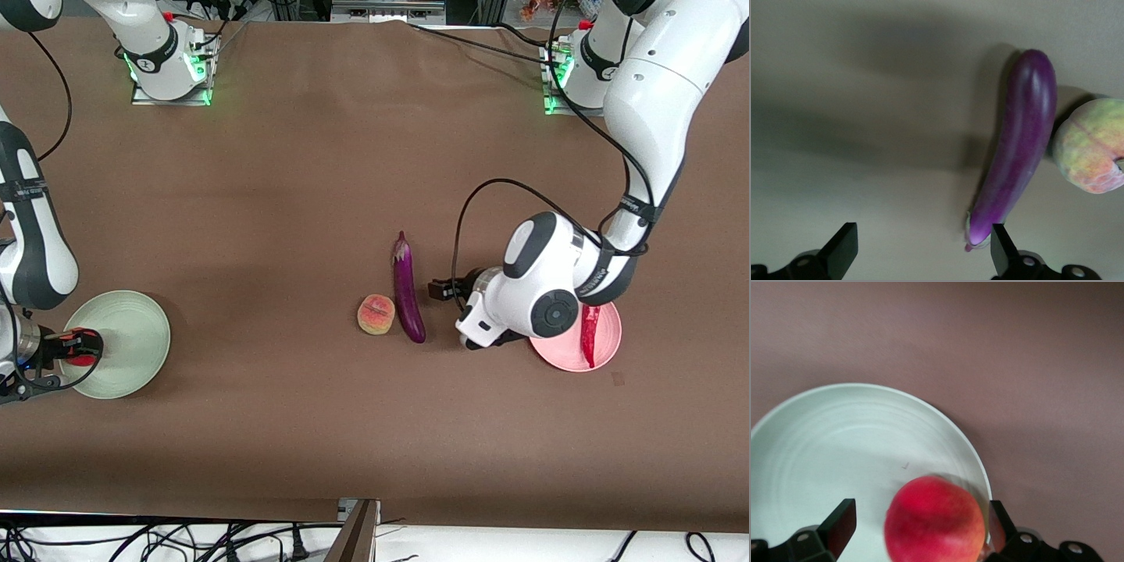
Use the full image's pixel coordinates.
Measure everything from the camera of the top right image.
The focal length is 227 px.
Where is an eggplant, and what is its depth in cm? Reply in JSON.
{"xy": [1019, 145], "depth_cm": 18.9}
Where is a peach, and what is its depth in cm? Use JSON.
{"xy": [1091, 145], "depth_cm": 17.2}
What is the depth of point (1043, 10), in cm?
16.1
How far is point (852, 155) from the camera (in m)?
0.206
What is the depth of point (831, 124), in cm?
18.6
